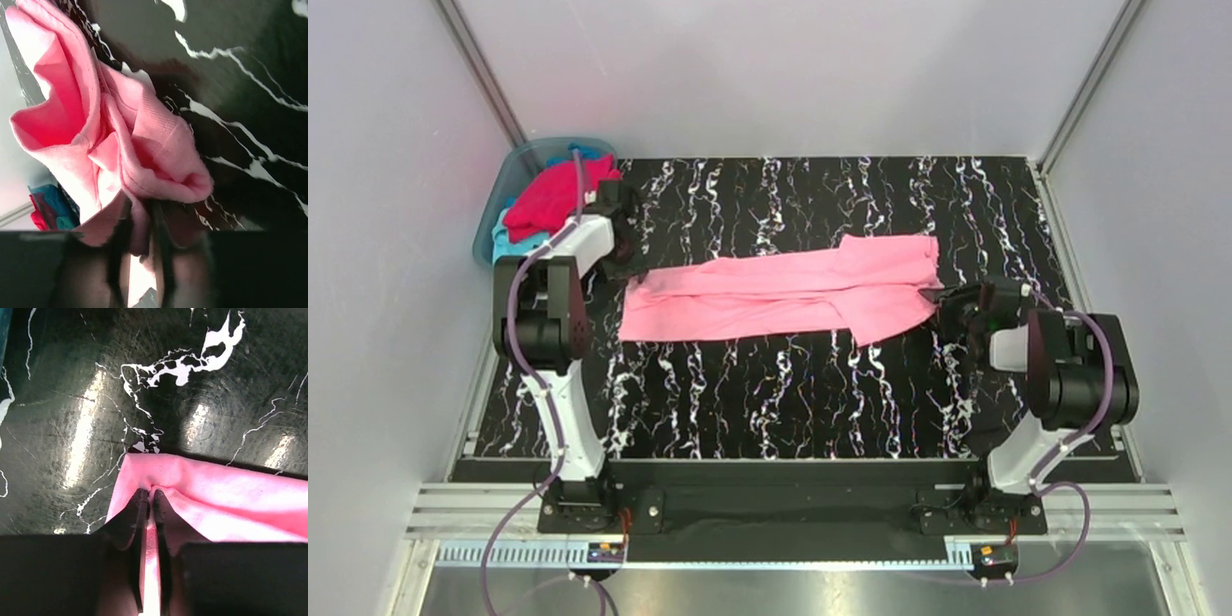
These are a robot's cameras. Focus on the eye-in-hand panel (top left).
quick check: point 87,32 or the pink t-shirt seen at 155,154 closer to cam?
The pink t-shirt seen at 155,154.

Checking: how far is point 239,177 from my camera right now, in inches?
About 3.9 inches.

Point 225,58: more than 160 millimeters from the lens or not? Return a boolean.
False

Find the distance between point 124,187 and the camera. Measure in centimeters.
About 11.7 centimeters.

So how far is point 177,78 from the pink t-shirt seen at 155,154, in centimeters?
About 3.5 centimeters.

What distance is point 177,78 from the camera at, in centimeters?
About 10.5 centimeters.

